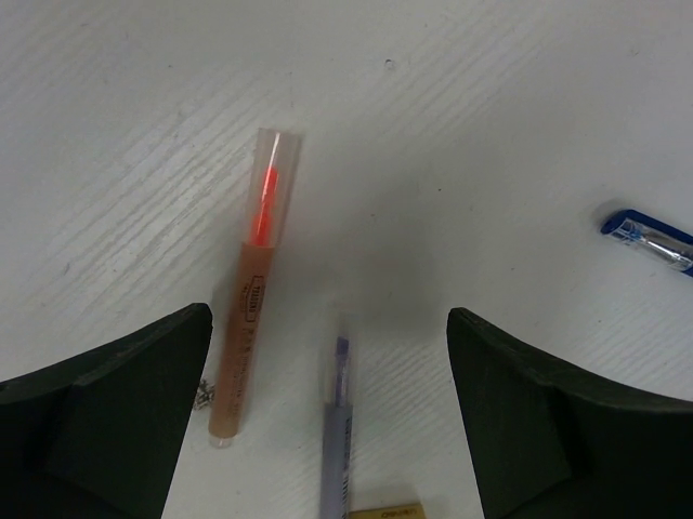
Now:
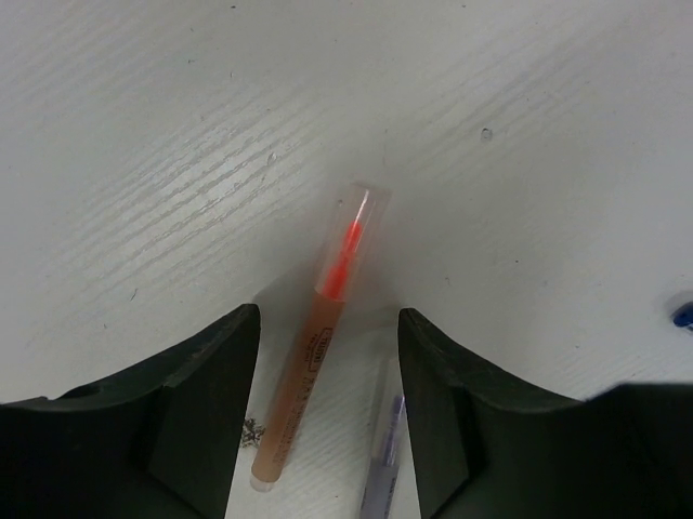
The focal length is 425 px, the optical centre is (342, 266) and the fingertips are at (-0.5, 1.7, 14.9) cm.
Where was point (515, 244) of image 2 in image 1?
[436, 173]
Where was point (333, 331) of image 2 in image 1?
[266, 278]
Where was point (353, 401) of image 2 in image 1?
[298, 348]
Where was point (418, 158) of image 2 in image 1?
[325, 97]
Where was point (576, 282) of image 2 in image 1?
[501, 204]
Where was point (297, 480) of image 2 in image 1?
[255, 433]
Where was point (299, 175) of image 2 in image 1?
[211, 129]
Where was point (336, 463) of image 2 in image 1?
[292, 412]
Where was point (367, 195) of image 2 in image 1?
[278, 137]
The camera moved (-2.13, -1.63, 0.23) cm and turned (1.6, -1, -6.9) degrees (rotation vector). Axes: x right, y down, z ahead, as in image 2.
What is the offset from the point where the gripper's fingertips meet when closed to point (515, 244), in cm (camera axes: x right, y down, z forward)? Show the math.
Same point in image 1: (436, 173)
Lens distortion: small
Corrected for the turn = (436, 173) rotated by (-1.6, 1, 6.9) degrees = (453, 197)
Disparity in x = 453 - 515 = -62 px
Pixels from centre = 453 - 342 = 111 px
Depth = (focal length * move right - pixels from centre * move ahead) / disparity = (425 * (-2.13) - 111 * 0.23) / (-62) = (-905.25 - 25.53) / (-62) = -930.78 / (-62) = 15.0 cm
Right of the camera = (x - centre x) * depth / focal length = (515 - 342) * 15.0 / 425 = 6.1 cm
Down from the camera = (y - centre y) * depth / focal length = (244 - 266) * 15.0 / 425 = -0.8 cm
Offset = (right, down, depth) - fingertips = (6.1, -0.8, 15.0) - (-0.5, 1.7, 14.9) = (6.6, -2.5, 0.1) cm
If I closed now, would that point be between the fingertips? no
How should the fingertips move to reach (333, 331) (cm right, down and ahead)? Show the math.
Same point in image 1: (266, 278)
Lens distortion: small
Corrected for the turn = (266, 278) rotated by (-1.6, 1, 6.9) degrees = (272, 281)
Disparity in x = 272 - 333 = -61 px
Pixels from centre = 272 - 342 = -70 px
Depth = (focal length * move right - pixels from centre * move ahead) / disparity = (425 * (-2.13) - (-70) * 0.23) / (-61) = (-905.25 - (-16.1)) / (-61) = -889.15 / (-61) = 14.6 cm
Right of the camera = (x - centre x) * depth / focal length = (333 - 342) * 14.6 / 425 = -0.3 cm
Down from the camera = (y - centre y) * depth / focal length = (331 - 266) * 14.6 / 425 = 2.2 cm
Offset = (right, down, depth) - fingertips = (-0.3, 2.2, 14.6) - (-0.5, 1.7, 14.9) = (0.2, 0.5, -0.3) cm
If I closed now, would that point be between the fingertips? yes
